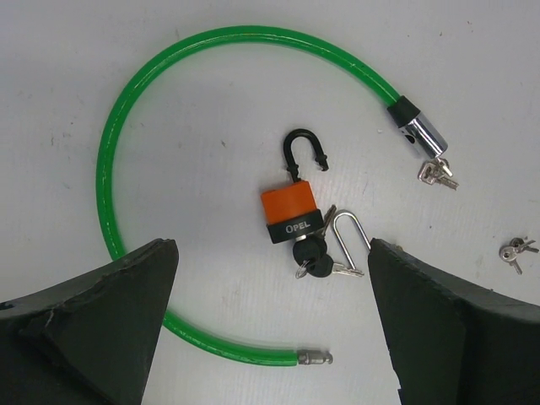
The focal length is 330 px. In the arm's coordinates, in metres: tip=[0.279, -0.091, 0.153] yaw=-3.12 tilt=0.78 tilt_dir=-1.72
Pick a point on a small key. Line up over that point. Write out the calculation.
Small key: at (509, 253)
Spot straight below the gripper: (247, 210)
Gap right in the picture: about 0.252 m
Gap up in the picture: about -0.045 m
Picture right, in the arm's axes = (cos(yaw), sin(yaw)) = (cos(-3.12), sin(-3.12)) = (-1.000, -0.022)
Picture up, in the arm's axes = (-sin(yaw), cos(yaw)) = (0.022, -1.000)
Move = gap right * picture right + gap up * picture up = 0.252 * (-1.000, -0.022) + (-0.045) * (0.022, -1.000) = (-0.253, 0.039) m
New position = tip + move = (0.279, -0.091) + (-0.253, 0.039) = (0.026, -0.052) m
Length of the move = sqrt((-0.253)^2 + 0.039^2) = 0.256 m
Lined up already (within 0.02 m)? 0.256 >= 0.02, so no
